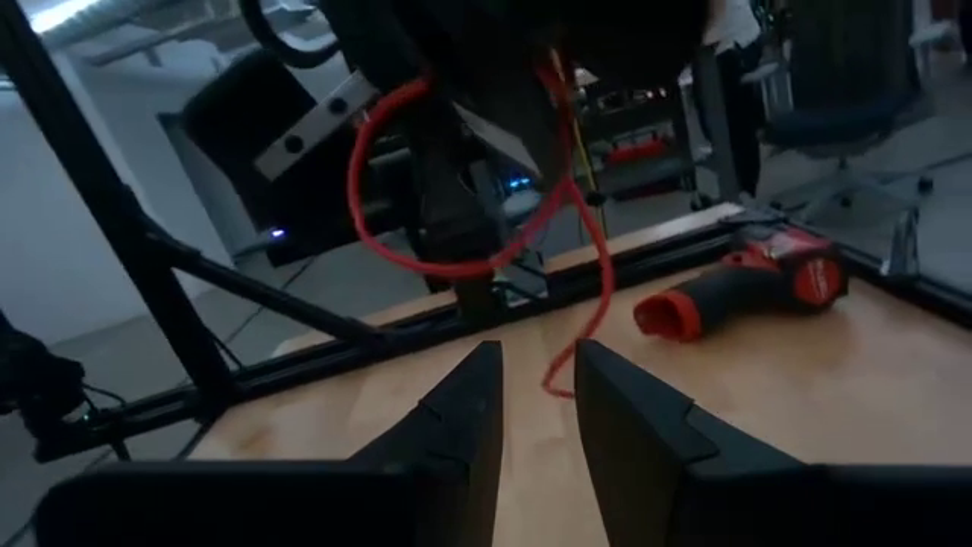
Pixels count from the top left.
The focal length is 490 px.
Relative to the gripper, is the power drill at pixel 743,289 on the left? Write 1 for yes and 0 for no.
0

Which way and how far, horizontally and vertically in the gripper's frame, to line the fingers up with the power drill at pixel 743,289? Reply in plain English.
Move the gripper 0.212 m to the right and 0.108 m down.

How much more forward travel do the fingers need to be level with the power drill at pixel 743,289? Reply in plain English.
Still 0.306 m.

